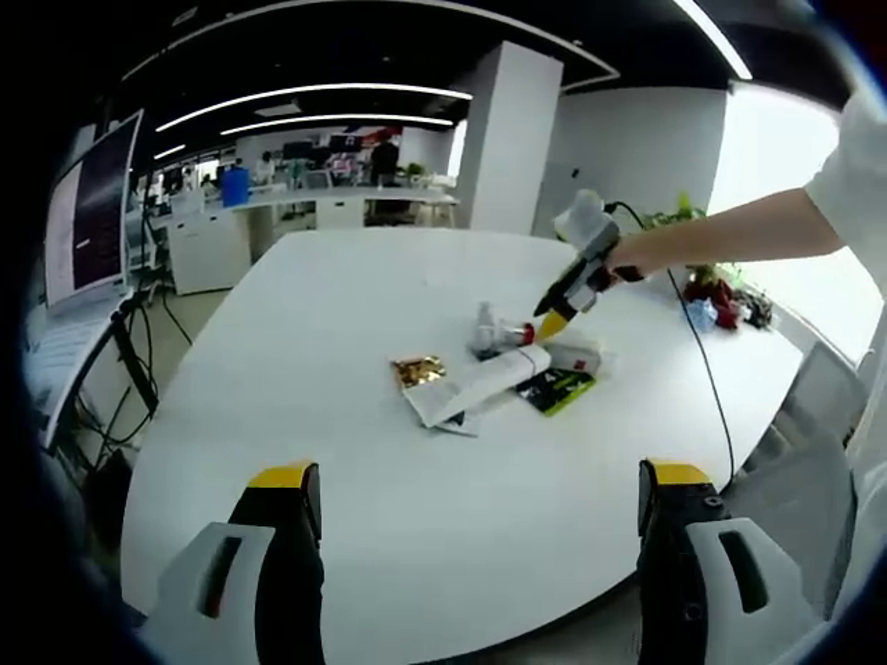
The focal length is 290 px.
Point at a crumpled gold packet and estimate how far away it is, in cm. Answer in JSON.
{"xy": [419, 370], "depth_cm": 36.0}
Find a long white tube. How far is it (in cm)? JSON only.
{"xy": [478, 385], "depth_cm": 32.2}
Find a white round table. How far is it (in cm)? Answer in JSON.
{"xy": [347, 457], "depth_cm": 23.8}
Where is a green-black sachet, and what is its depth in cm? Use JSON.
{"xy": [555, 392], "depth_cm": 35.9}
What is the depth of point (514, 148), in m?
2.37
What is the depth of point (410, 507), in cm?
21.0
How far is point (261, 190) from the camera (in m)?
3.26
